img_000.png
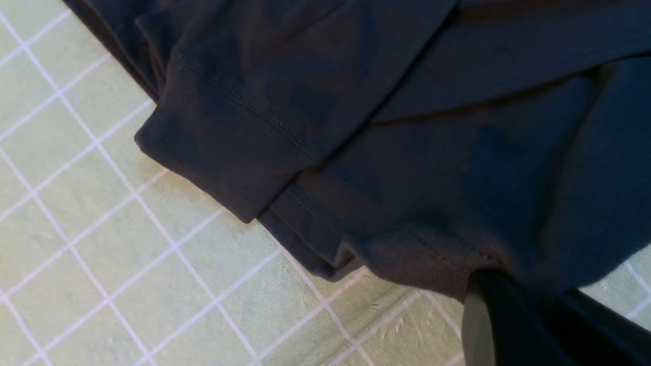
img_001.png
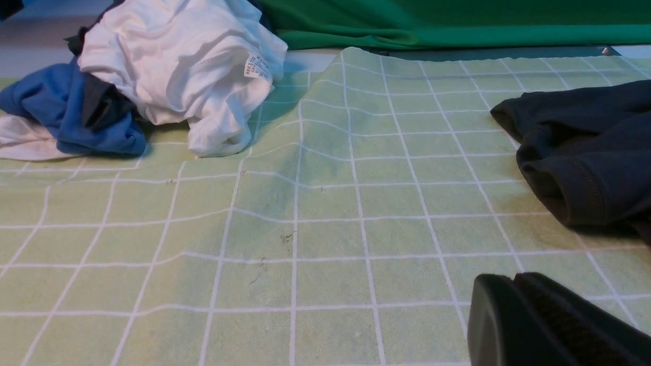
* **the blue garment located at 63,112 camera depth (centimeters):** 40.1
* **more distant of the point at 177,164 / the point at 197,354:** point at 177,164
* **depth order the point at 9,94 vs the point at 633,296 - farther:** point at 9,94
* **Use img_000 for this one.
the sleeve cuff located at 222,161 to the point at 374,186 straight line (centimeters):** 8.5
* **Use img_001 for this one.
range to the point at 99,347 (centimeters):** 25.6
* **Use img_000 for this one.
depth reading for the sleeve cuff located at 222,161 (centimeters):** 26.7
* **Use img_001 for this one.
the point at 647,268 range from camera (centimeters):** 29.8
